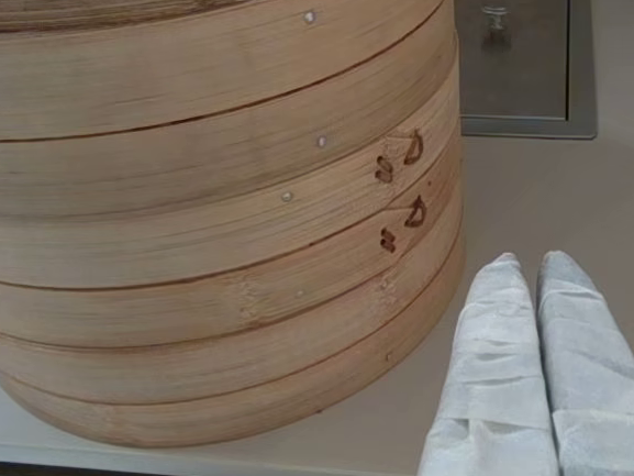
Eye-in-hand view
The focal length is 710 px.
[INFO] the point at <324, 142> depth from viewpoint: 24 centimeters.
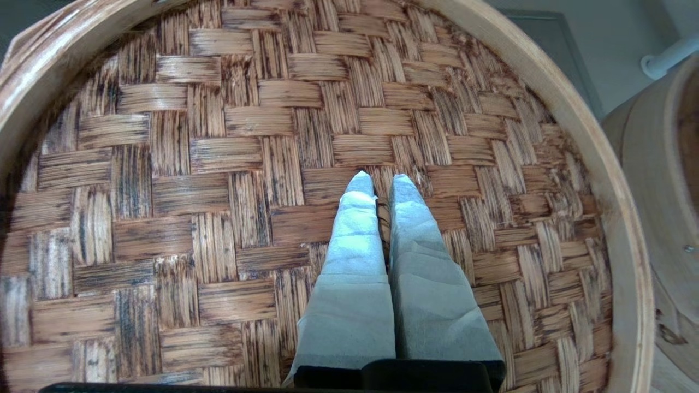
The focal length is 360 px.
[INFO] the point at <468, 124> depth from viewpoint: 16 centimeters.
